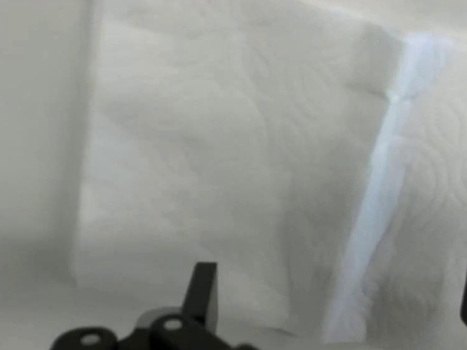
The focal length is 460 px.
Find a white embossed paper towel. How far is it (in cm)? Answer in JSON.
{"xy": [256, 90], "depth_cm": 20.5}
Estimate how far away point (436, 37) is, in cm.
19.6
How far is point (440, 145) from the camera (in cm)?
22.2
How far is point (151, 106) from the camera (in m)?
0.20
